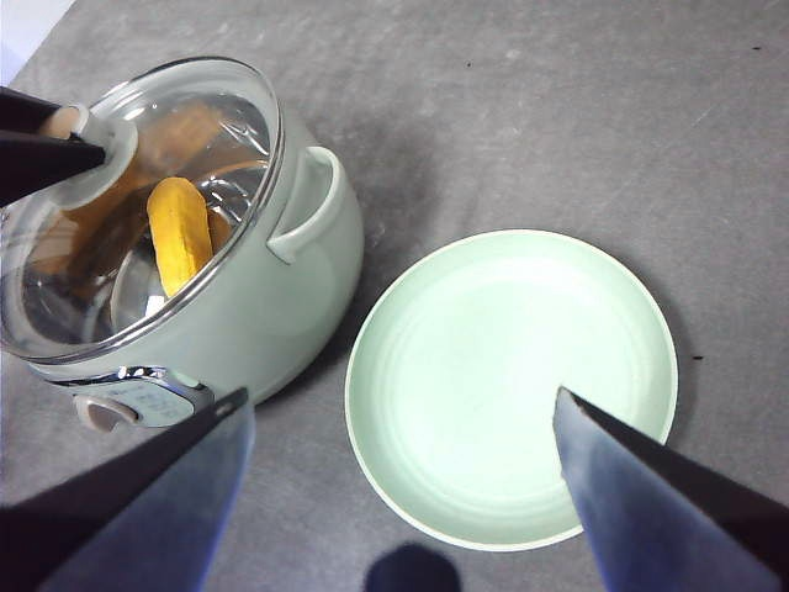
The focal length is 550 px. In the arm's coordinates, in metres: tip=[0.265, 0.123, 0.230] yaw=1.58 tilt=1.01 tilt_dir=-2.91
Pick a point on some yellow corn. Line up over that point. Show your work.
Yellow corn: at (176, 204)
Spot straight below the gripper: (524, 548)
Gap right in the picture: about -0.228 m
Gap up in the picture: about 0.245 m
Picture right, in the arm's axes = (cos(yaw), sin(yaw)) = (cos(1.58), sin(1.58)) = (-0.009, 1.000)
Picture up, in the arm's axes = (-sin(yaw), cos(yaw)) = (-1.000, -0.009)
Move = gap right * picture right + gap up * picture up = -0.228 * (-0.009, 1.000) + 0.245 * (-1.000, -0.009) = (-0.243, -0.230) m
New position = tip + move = (0.265, 0.123) + (-0.243, -0.230) = (0.022, -0.107) m
Distance to move = sqrt((-0.243)^2 + (-0.230)^2) = 0.335 m
Already lined up (within 0.02 m)? 0.335 >= 0.02, so no
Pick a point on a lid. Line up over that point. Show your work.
Lid: at (80, 284)
Spot straight below the gripper: (524, 548)
Gap right in the picture: about -0.314 m
Gap up in the picture: about 0.198 m
Picture right, in the arm's axes = (cos(yaw), sin(yaw)) = (cos(1.58), sin(1.58)) = (-0.009, 1.000)
Picture up, in the arm's axes = (-sin(yaw), cos(yaw)) = (-1.000, -0.009)
Move = gap right * picture right + gap up * picture up = -0.314 * (-0.009, 1.000) + 0.198 * (-1.000, -0.009) = (-0.195, -0.316) m
New position = tip + move = (0.265, 0.123) + (-0.195, -0.316) = (0.070, -0.193) m
Distance to move = sqrt((-0.195)^2 + (-0.316)^2) = 0.371 m
Already lined up (within 0.02 m)? 0.371 >= 0.02, so no
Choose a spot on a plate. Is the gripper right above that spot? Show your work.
Plate: at (508, 315)
Spot straight below the gripper: (524, 548)
Gap right in the picture: about 0.005 m (measured in the arm's xy plane; from this camera angle, the point appears left of the landing spot)
Gap up in the picture: about 0.144 m
Picture right, in the arm's axes = (cos(yaw), sin(yaw)) = (cos(1.58), sin(1.58)) = (-0.009, 1.000)
Picture up, in the arm's axes = (-sin(yaw), cos(yaw)) = (-1.000, -0.009)
Move = gap right * picture right + gap up * picture up = 0.005 * (-0.009, 1.000) + 0.144 * (-1.000, -0.009) = (-0.144, 0.004) m
New position = tip + move = (0.265, 0.123) + (-0.144, 0.004) = (0.121, 0.127) m
Distance to move = sqrt((-0.144)^2 + 0.004^2) = 0.144 m
Lined up (within 0.02 m)? 0.144 >= 0.02, so no
